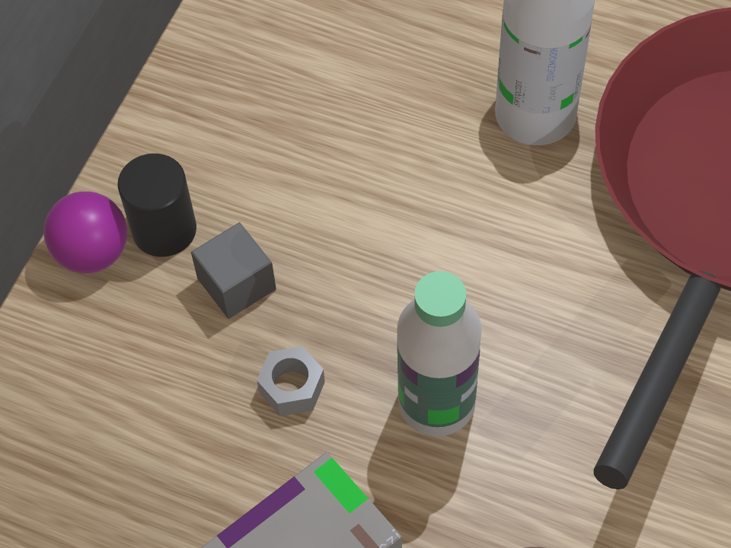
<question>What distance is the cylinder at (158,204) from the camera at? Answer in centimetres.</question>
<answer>about 104.4 cm</answer>
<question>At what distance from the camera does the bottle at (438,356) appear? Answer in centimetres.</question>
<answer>about 93.1 cm</answer>
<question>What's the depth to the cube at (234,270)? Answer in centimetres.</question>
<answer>about 104.6 cm</answer>
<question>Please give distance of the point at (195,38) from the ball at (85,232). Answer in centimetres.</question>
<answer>about 21.7 cm</answer>
